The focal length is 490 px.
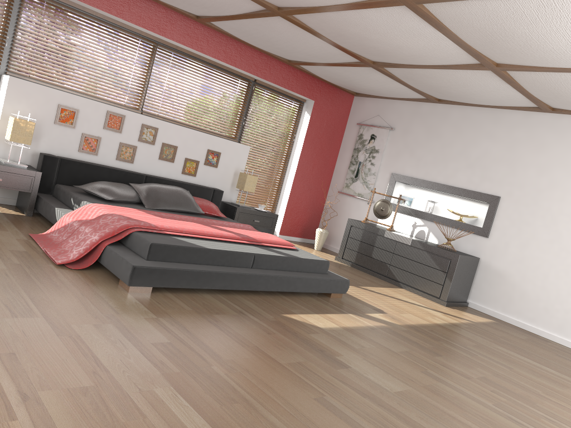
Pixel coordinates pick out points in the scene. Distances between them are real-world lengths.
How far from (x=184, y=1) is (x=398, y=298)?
371 centimetres

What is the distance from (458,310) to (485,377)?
2213 millimetres

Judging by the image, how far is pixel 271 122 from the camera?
23.1 feet

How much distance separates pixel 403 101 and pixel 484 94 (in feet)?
6.29

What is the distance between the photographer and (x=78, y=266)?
3.38 metres

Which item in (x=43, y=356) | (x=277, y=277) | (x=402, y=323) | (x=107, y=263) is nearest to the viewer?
(x=43, y=356)

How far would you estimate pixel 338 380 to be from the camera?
8.72 ft

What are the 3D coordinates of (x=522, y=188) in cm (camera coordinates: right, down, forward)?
(273, -29, 570)

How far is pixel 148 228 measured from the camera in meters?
3.67

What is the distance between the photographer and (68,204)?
4.51m

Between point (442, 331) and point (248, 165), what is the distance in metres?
3.64

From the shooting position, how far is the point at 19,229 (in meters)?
4.00

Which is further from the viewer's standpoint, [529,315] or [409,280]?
[409,280]

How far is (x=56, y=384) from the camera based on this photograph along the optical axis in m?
1.89

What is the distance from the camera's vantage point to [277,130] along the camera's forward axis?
715 centimetres

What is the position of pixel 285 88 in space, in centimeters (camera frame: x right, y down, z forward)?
(0, -173, 682)

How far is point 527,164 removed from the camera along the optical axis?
5697 mm

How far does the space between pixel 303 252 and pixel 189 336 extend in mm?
2105

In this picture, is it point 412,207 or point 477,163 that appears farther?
point 412,207

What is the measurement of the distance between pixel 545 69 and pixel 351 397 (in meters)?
3.20

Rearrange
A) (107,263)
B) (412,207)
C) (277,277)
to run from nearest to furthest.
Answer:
(107,263)
(277,277)
(412,207)

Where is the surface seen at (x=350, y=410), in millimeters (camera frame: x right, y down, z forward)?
(307, 929, 2337)

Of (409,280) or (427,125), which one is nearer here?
(409,280)
